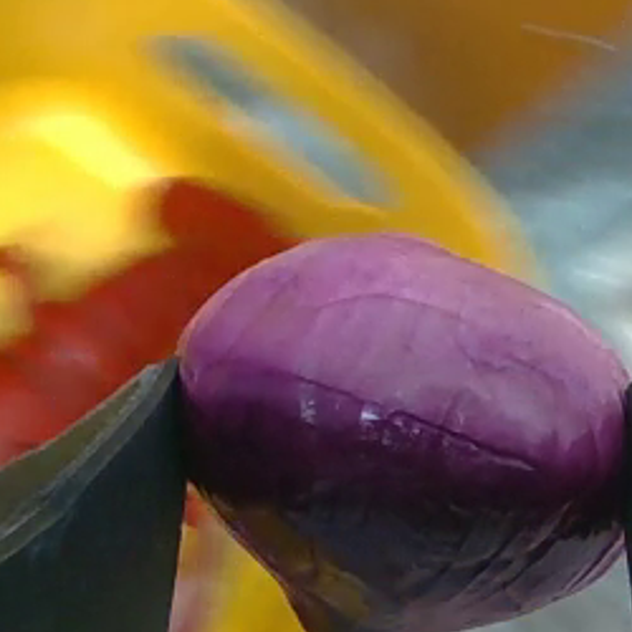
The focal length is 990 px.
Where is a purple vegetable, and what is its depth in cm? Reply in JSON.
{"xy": [405, 418], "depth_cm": 12.3}
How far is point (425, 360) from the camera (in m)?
0.127
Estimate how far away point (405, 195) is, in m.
0.305
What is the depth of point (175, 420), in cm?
13.0
